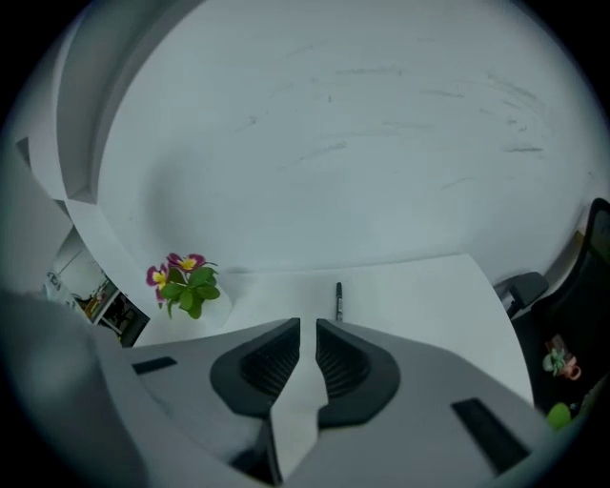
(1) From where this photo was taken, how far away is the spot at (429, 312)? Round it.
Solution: 7 in.
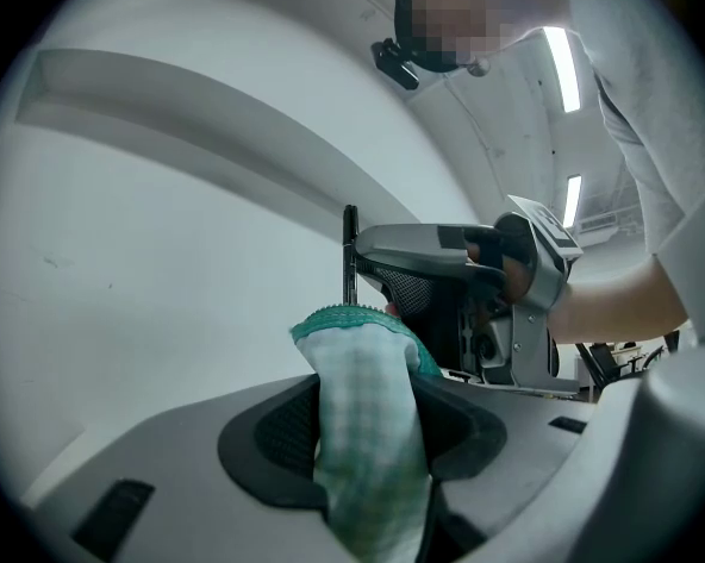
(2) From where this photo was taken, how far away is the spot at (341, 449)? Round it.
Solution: 3 in.
